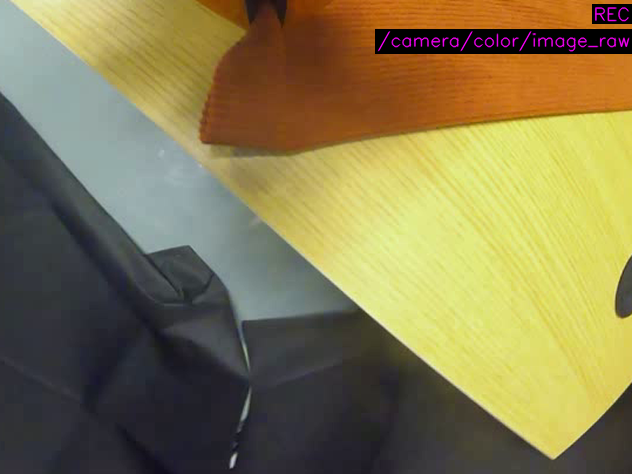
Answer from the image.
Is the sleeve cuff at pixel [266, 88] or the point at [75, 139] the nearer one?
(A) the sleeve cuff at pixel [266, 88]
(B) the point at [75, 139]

A

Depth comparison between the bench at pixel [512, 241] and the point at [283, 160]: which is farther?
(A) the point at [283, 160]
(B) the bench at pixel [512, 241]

B

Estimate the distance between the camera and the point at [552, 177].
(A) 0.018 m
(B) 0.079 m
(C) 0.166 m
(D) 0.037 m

C

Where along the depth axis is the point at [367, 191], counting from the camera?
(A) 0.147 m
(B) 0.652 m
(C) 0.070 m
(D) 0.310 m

A

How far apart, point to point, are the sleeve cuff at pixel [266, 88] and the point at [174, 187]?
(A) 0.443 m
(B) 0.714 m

B

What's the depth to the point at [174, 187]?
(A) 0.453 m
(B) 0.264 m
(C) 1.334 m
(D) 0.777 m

D

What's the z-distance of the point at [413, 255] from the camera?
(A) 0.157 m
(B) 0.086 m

A

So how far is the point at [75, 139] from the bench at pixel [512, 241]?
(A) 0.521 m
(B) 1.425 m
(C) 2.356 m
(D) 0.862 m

D

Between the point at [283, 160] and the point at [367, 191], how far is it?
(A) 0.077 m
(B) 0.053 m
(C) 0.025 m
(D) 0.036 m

D

